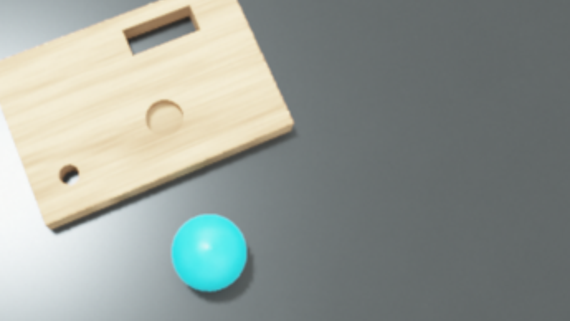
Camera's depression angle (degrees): 75 degrees
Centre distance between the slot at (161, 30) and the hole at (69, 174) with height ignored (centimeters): 7cm
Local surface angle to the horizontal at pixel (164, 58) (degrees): 0 degrees
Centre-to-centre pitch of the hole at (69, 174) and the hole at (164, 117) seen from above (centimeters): 5cm
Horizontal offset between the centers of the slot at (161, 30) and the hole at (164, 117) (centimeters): 4cm
